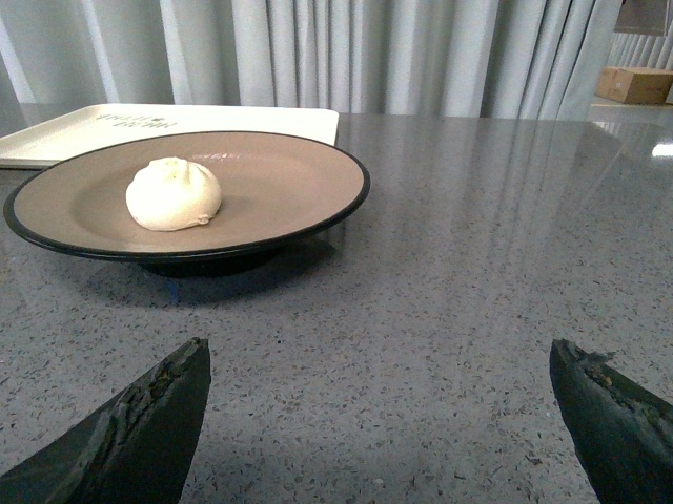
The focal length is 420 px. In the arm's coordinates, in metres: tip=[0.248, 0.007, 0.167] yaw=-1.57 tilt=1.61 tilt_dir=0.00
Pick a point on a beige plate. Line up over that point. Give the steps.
Beige plate: pixel (288, 186)
Spot straight below the gripper: below the image
Gap right in the image ~ -0.046 m
Gap up in the image ~ 0.238 m
Image right, in the arm's axes = (cos(yaw), sin(yaw)) = (cos(-1.57), sin(-1.57)) = (0.001, -1.000)
Image up, in the arm's axes = (-sin(yaw), cos(yaw)) = (1.000, 0.001)
Move = gap right * image right + gap up * image up = -0.046 * (0.001, -1.000) + 0.238 * (1.000, 0.001) = (0.238, 0.046) m
Target = tip + move = (0.248, 0.007) + (0.238, 0.046) = (0.486, 0.053) m
Length of the move = sqrt(0.238**2 + 0.046**2) = 0.242 m
Already lined up (within 0.02 m)? 0.242 >= 0.02, so no
